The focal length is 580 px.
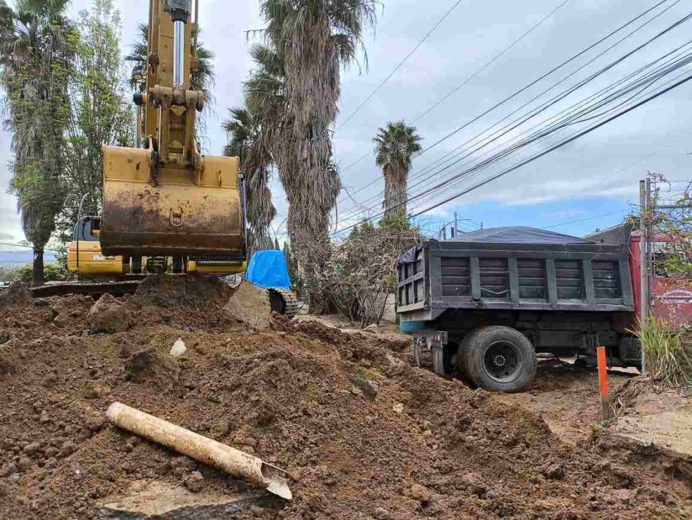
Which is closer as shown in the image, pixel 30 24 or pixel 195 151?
pixel 195 151

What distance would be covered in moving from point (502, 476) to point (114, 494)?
2.61 metres

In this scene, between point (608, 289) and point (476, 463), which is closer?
point (476, 463)

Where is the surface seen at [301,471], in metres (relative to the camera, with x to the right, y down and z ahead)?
(-0.28, 1.36, 3.71)

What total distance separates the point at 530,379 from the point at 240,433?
512 cm

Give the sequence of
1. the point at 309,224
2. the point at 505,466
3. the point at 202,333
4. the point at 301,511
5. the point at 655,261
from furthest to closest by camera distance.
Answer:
the point at 309,224, the point at 655,261, the point at 202,333, the point at 505,466, the point at 301,511

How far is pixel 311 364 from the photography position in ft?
16.0

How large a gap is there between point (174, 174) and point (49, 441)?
3325 mm

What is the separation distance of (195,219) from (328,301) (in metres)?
12.0

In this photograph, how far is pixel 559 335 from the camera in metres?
8.31

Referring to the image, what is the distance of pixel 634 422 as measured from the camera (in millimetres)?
5086

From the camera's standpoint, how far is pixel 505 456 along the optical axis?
4336mm

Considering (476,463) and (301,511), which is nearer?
(301,511)

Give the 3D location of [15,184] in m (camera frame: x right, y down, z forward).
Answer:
(-11.00, -2.52, 19.27)

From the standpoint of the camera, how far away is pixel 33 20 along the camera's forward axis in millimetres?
20891

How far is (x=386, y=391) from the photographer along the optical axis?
549 centimetres

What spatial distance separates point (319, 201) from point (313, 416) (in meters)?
14.4

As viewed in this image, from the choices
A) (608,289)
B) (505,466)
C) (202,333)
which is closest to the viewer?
(505,466)

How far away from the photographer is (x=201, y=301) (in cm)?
692

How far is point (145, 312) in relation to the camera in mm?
6199

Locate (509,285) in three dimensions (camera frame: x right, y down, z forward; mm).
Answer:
(2238, 342, 7898)

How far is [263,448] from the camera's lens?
382 centimetres

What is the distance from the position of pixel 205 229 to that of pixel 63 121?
621 inches
